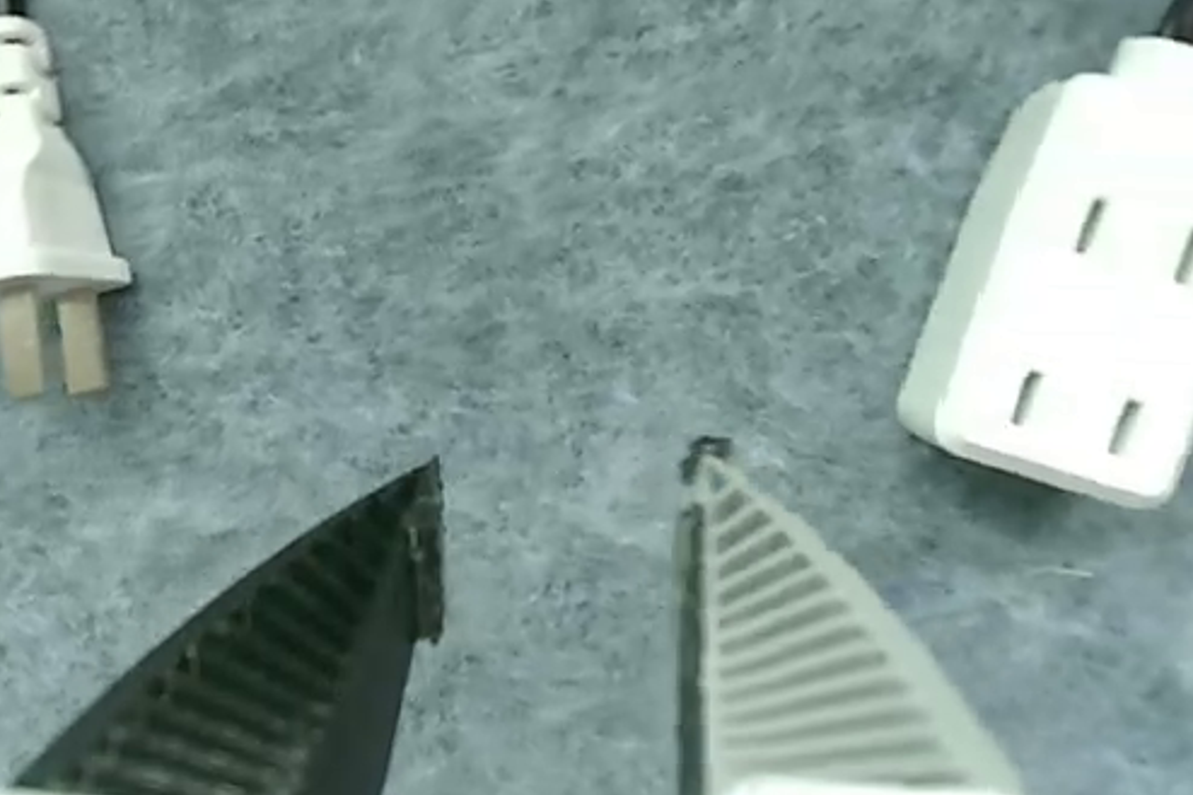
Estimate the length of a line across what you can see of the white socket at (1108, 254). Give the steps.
True size: about 5.6 cm
Edges: (1024, 476), (1189, 42)
Apparent size = sqrt((1189 - 1024)^2 + (476 - 42)^2) = 464 px
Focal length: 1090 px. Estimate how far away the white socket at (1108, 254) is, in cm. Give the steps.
Distance = focal length * true size / apparent size = 1090 * 5.6 / 464 = 13.2 cm
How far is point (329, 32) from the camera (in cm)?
15.5
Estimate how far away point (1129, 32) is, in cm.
14.4
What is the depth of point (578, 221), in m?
0.154
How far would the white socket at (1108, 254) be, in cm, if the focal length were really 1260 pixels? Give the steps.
Distance = focal length * true size / apparent size = 1260 * 5.6 / 464 = 15.2 cm
